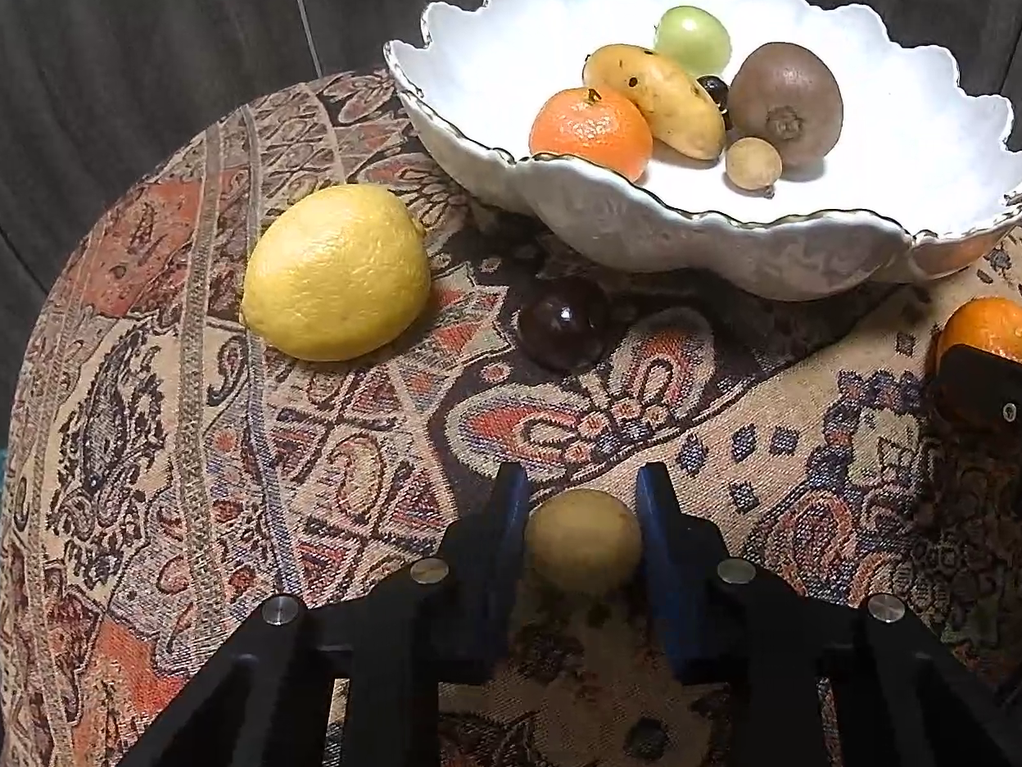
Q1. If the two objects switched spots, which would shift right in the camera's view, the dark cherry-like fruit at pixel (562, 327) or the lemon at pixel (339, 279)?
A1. The lemon.

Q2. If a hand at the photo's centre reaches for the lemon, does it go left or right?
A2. Left.

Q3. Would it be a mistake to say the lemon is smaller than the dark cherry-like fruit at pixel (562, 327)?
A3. Yes.

